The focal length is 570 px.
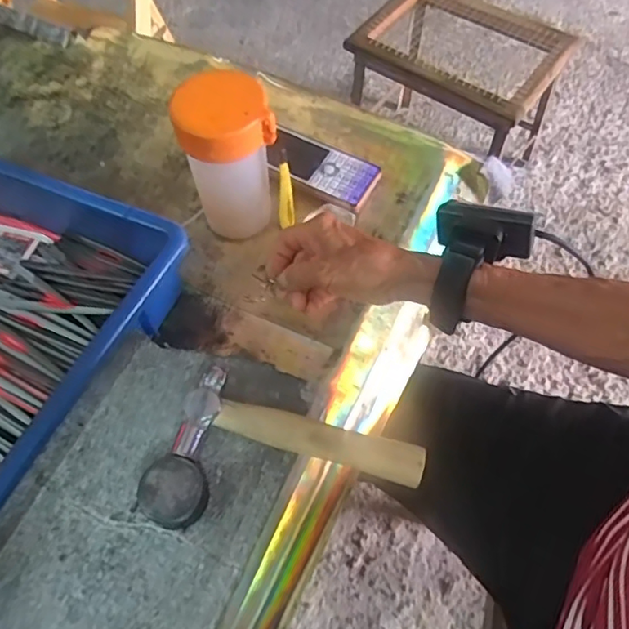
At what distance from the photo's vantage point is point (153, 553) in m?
0.33

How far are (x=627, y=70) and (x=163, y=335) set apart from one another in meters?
1.46

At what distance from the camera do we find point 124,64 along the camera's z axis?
625 millimetres

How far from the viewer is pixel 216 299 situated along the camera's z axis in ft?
1.57

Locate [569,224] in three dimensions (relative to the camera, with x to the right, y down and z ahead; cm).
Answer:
(53.5, -18.9, 119.0)

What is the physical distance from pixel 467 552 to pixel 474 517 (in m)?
0.03

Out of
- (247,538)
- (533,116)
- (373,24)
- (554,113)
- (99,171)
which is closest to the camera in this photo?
(247,538)

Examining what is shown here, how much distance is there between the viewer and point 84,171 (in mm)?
549

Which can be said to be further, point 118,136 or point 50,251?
point 118,136

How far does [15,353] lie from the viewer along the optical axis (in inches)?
16.11

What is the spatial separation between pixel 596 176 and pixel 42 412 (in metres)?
1.24

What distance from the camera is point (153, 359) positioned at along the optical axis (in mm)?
389

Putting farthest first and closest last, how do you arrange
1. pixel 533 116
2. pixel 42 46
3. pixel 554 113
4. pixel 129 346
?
pixel 554 113 > pixel 533 116 > pixel 42 46 > pixel 129 346

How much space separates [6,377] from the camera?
40.2cm

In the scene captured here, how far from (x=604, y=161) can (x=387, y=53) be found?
0.61 m

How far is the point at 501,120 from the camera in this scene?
93.8 centimetres

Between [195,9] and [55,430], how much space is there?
1.49m

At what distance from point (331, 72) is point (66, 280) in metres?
1.17

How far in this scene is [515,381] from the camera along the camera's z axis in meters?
0.72

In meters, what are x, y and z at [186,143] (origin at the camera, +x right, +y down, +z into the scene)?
(-0.092, -0.123, 0.408)

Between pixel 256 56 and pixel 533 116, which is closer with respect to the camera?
pixel 533 116

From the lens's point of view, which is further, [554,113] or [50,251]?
[554,113]

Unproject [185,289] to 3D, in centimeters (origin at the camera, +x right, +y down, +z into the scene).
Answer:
(-10.9, -2.1, 48.0)
